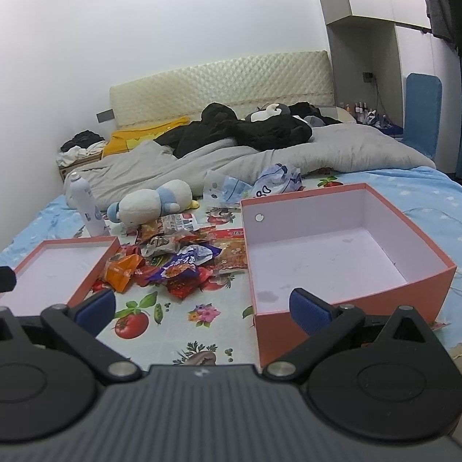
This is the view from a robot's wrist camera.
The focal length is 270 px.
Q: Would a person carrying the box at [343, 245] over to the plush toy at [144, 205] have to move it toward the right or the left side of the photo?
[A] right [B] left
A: B
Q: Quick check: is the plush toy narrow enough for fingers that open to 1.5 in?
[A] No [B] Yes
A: A
